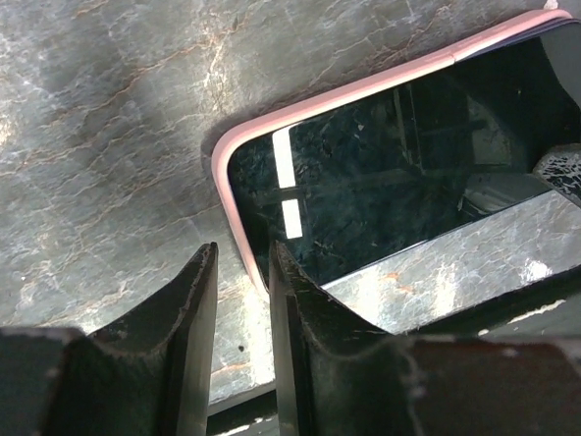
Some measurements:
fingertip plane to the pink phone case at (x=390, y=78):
4.7 centimeters
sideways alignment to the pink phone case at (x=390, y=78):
right: 5.2 centimeters
